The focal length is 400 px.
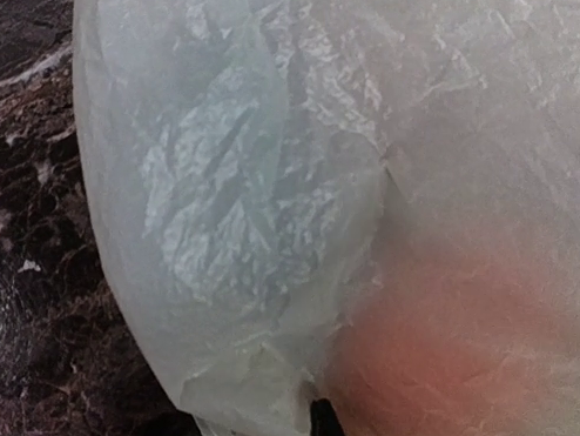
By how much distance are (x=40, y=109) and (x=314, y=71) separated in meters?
0.081

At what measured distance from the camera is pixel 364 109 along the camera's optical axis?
122 mm

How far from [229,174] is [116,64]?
0.046m

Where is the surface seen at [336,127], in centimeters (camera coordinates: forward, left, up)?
(11.9, -1.4, 2.7)

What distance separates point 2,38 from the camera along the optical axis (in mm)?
87

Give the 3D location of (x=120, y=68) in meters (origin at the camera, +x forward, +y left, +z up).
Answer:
(0.101, 0.048, 0.041)

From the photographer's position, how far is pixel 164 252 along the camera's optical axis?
105 millimetres

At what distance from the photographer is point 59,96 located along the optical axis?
0.313 feet

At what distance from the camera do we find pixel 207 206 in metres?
0.108

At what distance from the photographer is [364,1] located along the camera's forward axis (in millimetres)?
118

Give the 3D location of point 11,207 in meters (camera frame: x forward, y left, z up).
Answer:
(0.089, 0.074, 0.002)

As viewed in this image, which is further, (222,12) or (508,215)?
(508,215)

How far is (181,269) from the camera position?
105 mm

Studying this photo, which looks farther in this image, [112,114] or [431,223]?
[431,223]

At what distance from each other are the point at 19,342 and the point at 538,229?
17.2 centimetres

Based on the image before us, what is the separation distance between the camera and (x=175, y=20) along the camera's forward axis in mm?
104

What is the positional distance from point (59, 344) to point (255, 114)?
85 mm

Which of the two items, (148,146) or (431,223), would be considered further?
(431,223)

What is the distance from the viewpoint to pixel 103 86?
0.101 metres

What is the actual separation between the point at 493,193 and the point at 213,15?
0.356 feet
